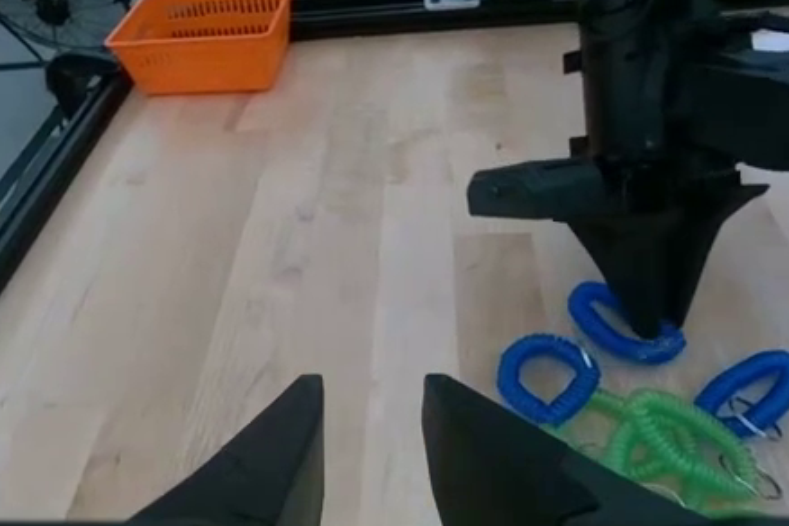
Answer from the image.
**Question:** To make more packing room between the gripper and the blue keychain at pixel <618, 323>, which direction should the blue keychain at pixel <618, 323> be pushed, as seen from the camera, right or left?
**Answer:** right

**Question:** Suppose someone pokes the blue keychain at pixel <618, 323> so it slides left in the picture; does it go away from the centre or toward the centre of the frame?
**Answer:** toward the centre

